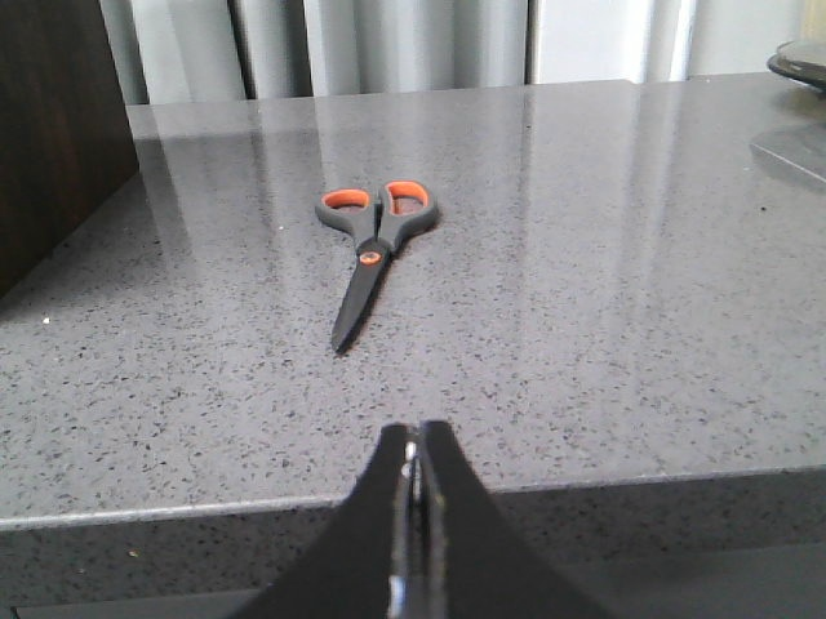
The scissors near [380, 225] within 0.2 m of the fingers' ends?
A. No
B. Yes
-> A.
